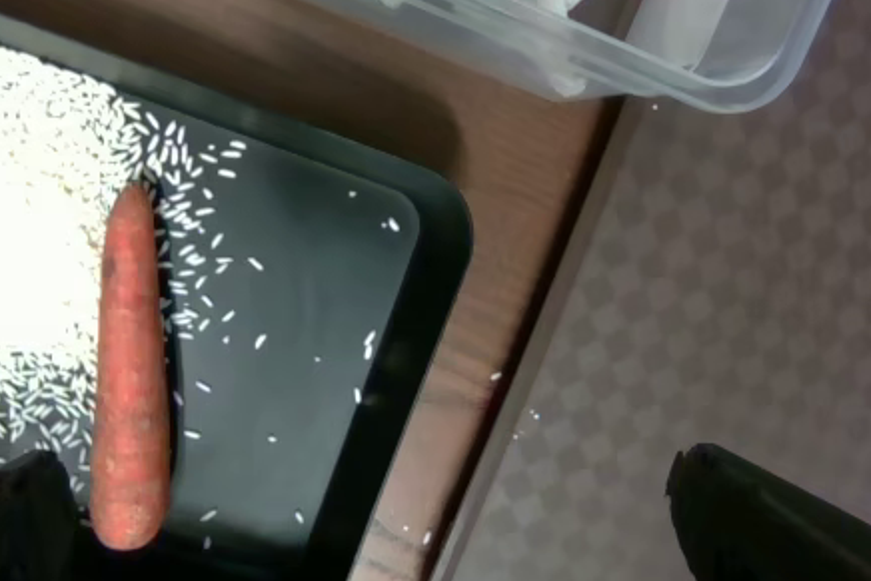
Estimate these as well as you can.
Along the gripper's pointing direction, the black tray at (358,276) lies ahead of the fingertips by 154 millimeters.
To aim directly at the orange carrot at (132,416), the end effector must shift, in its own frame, down.
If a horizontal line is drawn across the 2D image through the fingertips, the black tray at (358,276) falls above it.
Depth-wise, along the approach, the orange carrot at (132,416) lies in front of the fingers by 108 millimeters.
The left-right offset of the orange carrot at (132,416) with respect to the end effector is 82 millimeters to the left.
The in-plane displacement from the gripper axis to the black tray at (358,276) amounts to 3 millimeters to the left and 48 millimeters down.
